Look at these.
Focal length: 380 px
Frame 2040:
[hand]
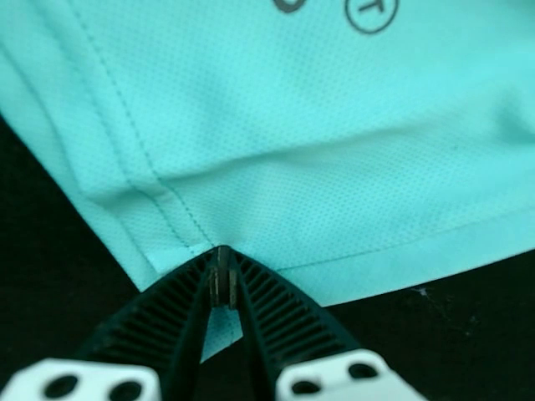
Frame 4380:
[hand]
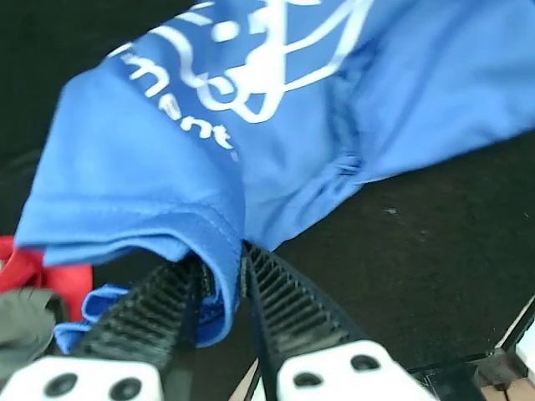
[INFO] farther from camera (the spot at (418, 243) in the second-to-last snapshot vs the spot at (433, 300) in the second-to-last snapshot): the spot at (433, 300) in the second-to-last snapshot
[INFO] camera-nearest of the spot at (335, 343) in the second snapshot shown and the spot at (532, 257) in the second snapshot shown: the spot at (335, 343) in the second snapshot shown
